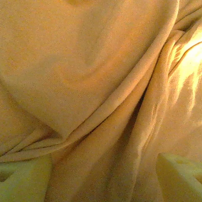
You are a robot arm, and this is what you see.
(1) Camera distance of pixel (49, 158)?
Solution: I'd say 9.3 centimeters.
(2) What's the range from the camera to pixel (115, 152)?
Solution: Its depth is about 10.3 centimeters.
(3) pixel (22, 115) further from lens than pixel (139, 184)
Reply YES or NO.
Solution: NO.
